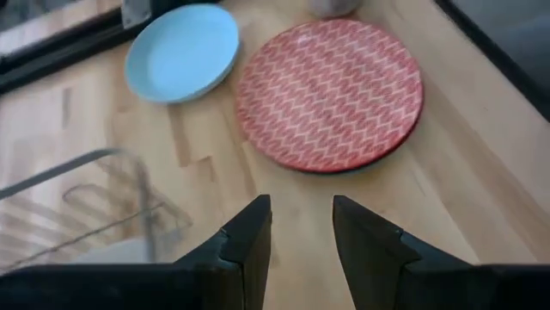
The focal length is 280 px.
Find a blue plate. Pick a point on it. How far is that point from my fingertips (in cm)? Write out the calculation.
Where the fingertips would meet: at (303, 206), depth ≈ 11.0 cm
Blue plate: at (180, 58), depth ≈ 42.7 cm
Ahead = object depth − fingertip depth = 42.7 − 11.0 = 31.7 cm
Right of the fingertips ≈ -15.9 cm
Down from the fingertips ≈ -17.1 cm
Straight-line distance = √(ahead² + right² + down²) = √(31.7² + (-15.9)² + (-17.1)²) = 39.4 cm
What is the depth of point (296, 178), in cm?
31.9
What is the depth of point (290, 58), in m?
0.358
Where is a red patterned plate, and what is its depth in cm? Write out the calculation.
Location: (329, 98)
Opposite edges: (238, 96), (422, 96)
Size in pixels = 422 − 238 = 184 px
Actual size ≈ 20.6 cm
Distance = focal length × actual size / size in pixels = 280 × 20.6 / 184 = 31.3 cm
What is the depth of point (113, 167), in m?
0.378
